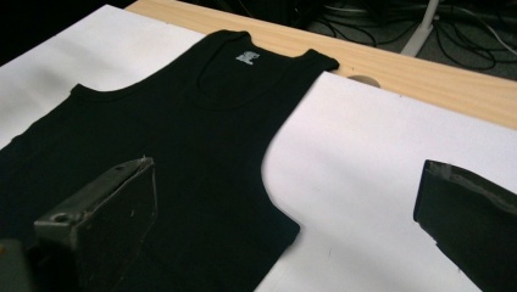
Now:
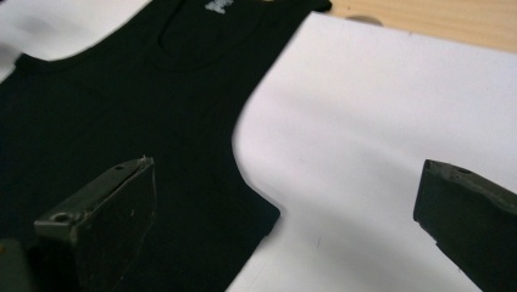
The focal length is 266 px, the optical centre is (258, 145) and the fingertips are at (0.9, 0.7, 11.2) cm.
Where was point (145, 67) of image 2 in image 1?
[186, 104]
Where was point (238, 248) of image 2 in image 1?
[267, 254]
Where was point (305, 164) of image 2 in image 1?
[321, 192]
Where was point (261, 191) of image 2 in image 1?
[285, 211]
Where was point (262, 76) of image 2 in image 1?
[285, 119]
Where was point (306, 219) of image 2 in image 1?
[321, 235]
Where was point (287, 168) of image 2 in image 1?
[306, 194]
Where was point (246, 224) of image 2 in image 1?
[274, 236]
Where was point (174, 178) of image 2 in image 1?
[214, 197]
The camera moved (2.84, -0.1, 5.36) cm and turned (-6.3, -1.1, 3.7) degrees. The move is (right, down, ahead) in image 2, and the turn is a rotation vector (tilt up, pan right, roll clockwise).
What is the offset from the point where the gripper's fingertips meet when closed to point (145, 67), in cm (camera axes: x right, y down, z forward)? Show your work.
In image 1: (186, 104)
Lens distortion: small
Without the rotation = (186, 104) rotated by (6.3, 1.1, -3.7) degrees = (186, 78)
Shift in x = 186 − 145 = 41 px
Pixels from centre = 186 − 258 = -72 px
Depth = (focal length × move right − pixels from centre × move ahead) / shift = (266 × 2.84 − (-72) × 5.36) / 41 = (755.44 − (-385.92)) / 41 = 1141.36 / 41 = 27.8 cm
Right of the camera = (x − centre x) × depth / focal length = (145 − 258) × 27.8 / 266 = -11.8 cm
Down from the camera = (y − centre y) × depth / focal length = (67 − 145) × 27.8 / 266 = -8.2 cm
Offset = (right, down, depth) − fingertips = (-11.8, -8.2, 27.8) − (0.9, 0.7, 11.2) = (-12.7, -8.9, 16.6) cm
If I closed now, would that point be between the fingertips? no
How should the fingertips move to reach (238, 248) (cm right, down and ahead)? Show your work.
In image 1: (267, 254)
Lens distortion: small
Without the rotation = (267, 254) rotated by (6.3, 1.1, -3.7) degrees = (278, 220)
Shift in x = 278 − 238 = 40 px
Pixels from centre = 278 − 258 = 20 px
Depth = (focal length × move right − pixels from centre × move ahead) / shift = (266 × 2.84 − 20 × 5.36) / 40 = (755.44 − 107.2) / 40 = 648.24 / 40 = 16.2 cm
Right of the camera = (x − centre x) × depth / focal length = (238 − 258) × 16.2 / 266 = -1.2 cm
Down from the camera = (y − centre y) × depth / focal length = (248 − 145) × 16.2 / 266 = 6.3 cm
Offset = (right, down, depth) − fingertips = (-1.2, 6.3, 16.2) − (0.9, 0.7, 11.2) = (-2.1, 5.6, 5.0) cm
If I closed now, would that point be between the fingertips? no
